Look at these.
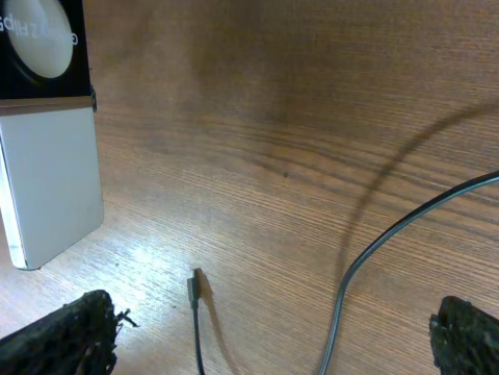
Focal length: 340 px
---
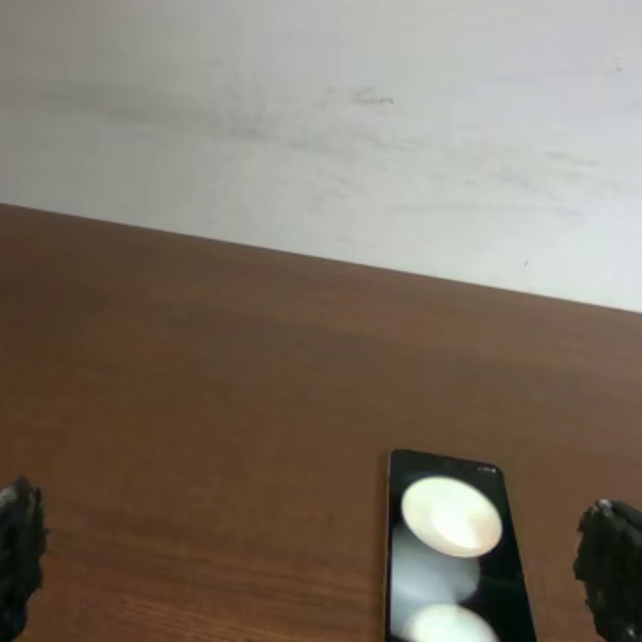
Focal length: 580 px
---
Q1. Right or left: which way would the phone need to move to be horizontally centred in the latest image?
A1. Left.

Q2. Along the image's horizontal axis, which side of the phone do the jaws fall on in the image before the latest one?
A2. Right.

